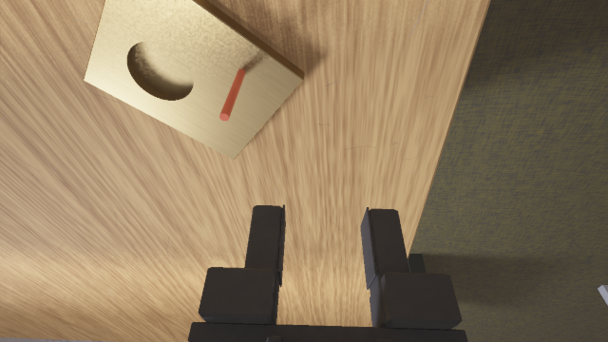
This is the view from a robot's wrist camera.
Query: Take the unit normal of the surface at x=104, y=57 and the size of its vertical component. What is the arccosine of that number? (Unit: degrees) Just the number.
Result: 0
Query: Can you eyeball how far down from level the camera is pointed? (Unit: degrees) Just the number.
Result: 44
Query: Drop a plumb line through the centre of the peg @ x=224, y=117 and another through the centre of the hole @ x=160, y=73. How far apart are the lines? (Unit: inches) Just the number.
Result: 1.8
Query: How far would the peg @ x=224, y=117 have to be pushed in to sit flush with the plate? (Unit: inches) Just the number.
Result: 1.6
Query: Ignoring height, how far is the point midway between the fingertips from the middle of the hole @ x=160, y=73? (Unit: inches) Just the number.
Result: 3.8
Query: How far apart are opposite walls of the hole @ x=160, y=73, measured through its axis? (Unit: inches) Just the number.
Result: 1.4
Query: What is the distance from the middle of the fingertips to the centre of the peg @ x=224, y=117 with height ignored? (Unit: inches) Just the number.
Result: 2.1
